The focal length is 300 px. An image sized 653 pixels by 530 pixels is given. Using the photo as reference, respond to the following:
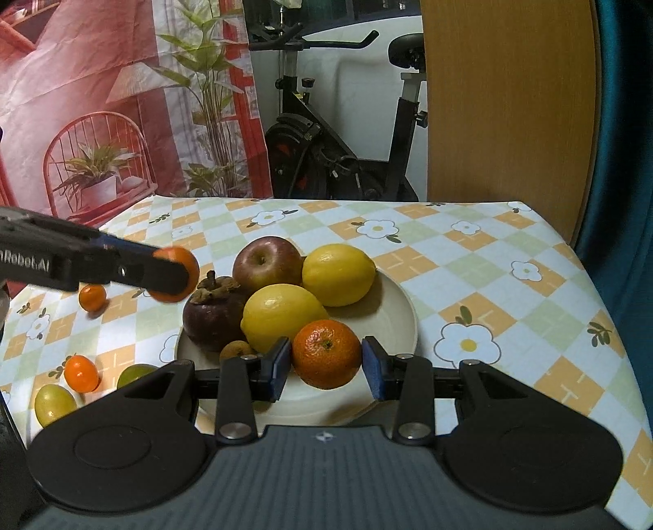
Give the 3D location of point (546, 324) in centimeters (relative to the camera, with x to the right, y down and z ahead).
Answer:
(20.8, 5.3, 22.6)

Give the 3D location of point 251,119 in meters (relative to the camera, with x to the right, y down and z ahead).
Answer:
(-0.308, -0.630, 1.153)

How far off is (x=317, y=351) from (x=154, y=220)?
1.837 feet

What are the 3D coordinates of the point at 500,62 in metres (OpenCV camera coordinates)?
(0.282, -0.330, 0.342)

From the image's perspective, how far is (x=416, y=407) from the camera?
0.218 ft

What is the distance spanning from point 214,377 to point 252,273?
0.173 meters

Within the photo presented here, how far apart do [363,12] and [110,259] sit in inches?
62.94

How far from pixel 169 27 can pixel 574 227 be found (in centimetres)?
133.5

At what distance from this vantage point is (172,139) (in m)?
0.970

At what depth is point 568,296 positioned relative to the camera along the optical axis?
0.815ft

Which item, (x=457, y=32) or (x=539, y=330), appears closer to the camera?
(x=539, y=330)

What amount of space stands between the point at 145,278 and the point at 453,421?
0.200m

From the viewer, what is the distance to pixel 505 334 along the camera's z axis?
8.99 inches

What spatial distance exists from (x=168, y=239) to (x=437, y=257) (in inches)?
16.40

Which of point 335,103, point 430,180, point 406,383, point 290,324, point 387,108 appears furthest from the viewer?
point 335,103

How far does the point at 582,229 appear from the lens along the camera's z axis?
0.372 metres

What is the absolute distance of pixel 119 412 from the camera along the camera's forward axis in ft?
0.176

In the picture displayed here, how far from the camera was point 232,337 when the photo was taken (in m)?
0.227

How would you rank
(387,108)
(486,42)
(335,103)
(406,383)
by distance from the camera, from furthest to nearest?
(335,103) → (387,108) → (486,42) → (406,383)

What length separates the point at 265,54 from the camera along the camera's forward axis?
132.1cm

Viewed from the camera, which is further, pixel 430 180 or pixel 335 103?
pixel 335 103

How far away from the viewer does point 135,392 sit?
0.066m
